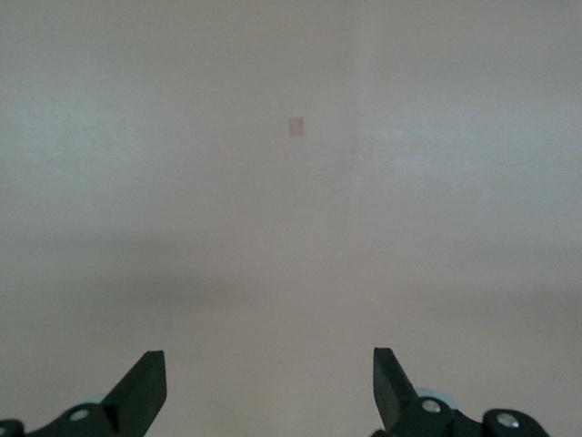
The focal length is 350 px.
> I'd like the distance from the camera to the point at 171,221. Answer in centimeters.
Approximately 58.2 cm
> What depth would a depth sensor at the camera report for the point at 516,206 (centimeters)?
Approximately 59.0 cm
> What's the distance from my viewpoint to the point at 392,63 (centimeters)?
Approximately 55.7 cm
> Say whether the point at 441,23 is located less than 100 cm from the camera that shot this. Reply YES or NO.
YES
> What distance separates the point at 292,397 from the point at 45,102 (centimeters)?
Approximately 64.1 cm
> Based on this photo, what's the distance between the point at 516,206 and the point at 441,23 (centimeters)?
Approximately 32.2 cm
> In this image, is the point at 45,102 over 130 cm away from the camera? Reply YES or NO.
NO
> What's the z-distance of the point at 292,397 from the camera (centimeters)?
Approximately 62.5 cm
